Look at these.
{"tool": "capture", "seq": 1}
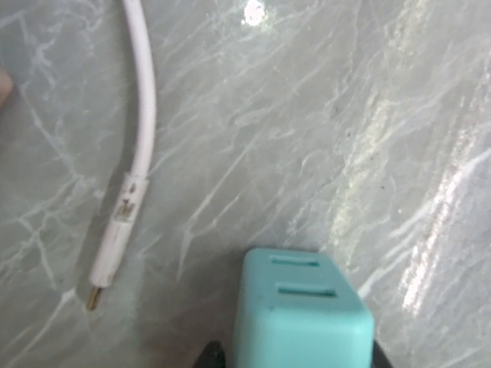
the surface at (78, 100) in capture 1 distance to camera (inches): 4
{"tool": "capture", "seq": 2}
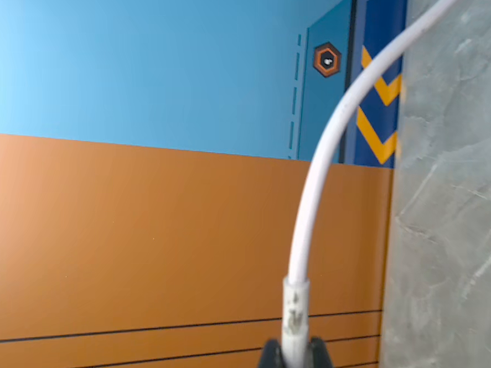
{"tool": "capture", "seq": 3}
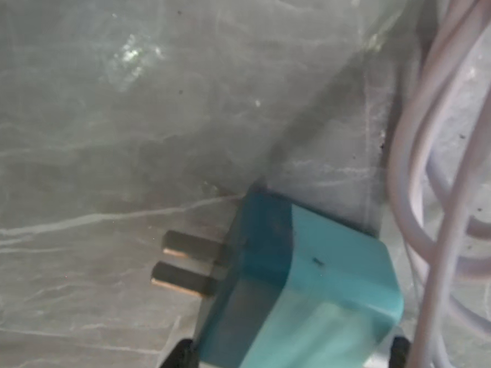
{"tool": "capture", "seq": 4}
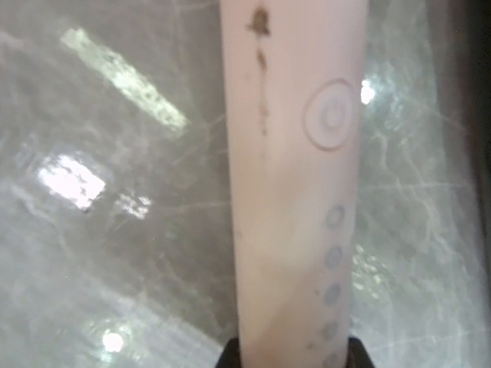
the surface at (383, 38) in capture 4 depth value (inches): 3
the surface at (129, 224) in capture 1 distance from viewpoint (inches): 4
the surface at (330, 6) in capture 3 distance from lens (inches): 3
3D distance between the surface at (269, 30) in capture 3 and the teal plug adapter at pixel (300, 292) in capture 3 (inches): 2
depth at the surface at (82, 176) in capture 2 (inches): 17
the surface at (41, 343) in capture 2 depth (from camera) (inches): 18
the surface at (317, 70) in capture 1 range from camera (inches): 4
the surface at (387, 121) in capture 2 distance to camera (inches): 21
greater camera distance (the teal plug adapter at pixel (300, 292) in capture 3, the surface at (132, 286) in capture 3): surface at (132, 286) in capture 3
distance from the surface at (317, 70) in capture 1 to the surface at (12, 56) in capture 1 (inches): 3
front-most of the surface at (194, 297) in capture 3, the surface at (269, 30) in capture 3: surface at (269, 30) in capture 3
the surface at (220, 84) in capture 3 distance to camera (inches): 4
